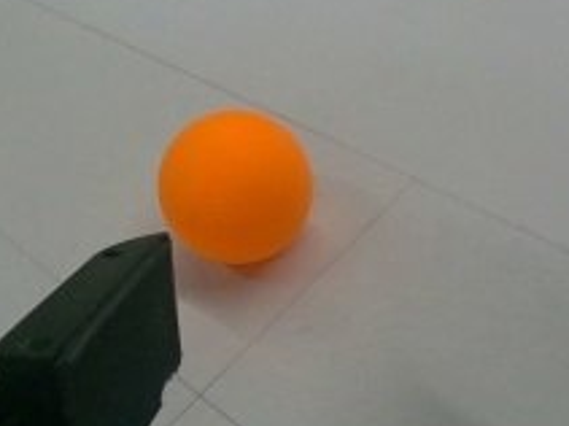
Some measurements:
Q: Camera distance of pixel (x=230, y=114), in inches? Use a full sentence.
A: From where the picture was taken, pixel (x=230, y=114) is about 6.0 inches away.
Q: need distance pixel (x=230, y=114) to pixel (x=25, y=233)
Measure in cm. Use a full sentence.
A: Pixel (x=230, y=114) and pixel (x=25, y=233) sit about 7.9 centimeters from each other.
